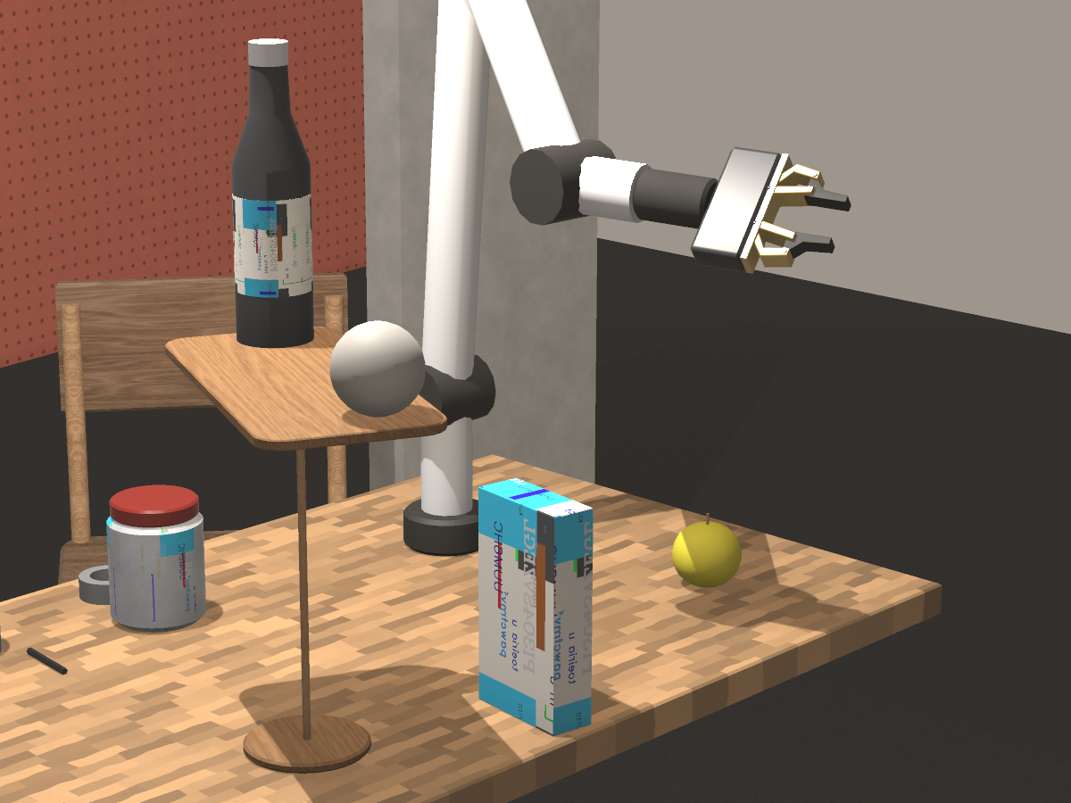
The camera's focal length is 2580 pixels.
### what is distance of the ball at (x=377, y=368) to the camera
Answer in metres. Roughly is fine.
1.8 m.

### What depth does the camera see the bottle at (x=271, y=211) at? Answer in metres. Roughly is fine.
1.9 m.

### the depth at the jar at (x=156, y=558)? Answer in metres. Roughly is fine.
2.2 m.

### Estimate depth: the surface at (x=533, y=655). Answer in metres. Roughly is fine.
2.0 m.

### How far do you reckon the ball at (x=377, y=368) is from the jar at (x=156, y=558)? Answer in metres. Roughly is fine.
0.5 m.

